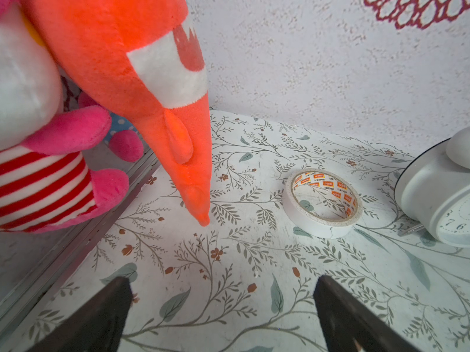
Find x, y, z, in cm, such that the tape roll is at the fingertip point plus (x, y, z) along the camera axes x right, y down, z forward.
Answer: (11.4, -0.2, 12.6)
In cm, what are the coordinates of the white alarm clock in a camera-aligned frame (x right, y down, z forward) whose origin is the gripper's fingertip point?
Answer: (21.6, -3.8, 8.7)
